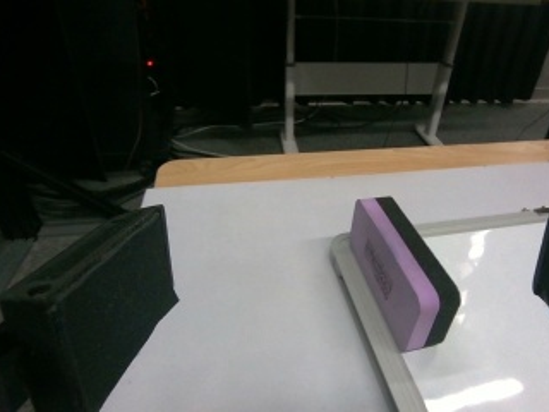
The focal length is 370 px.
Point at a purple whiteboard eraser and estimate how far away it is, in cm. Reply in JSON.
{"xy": [412, 285], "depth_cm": 21.6}
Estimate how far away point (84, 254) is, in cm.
6.7
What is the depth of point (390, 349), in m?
0.236
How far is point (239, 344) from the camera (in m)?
0.245
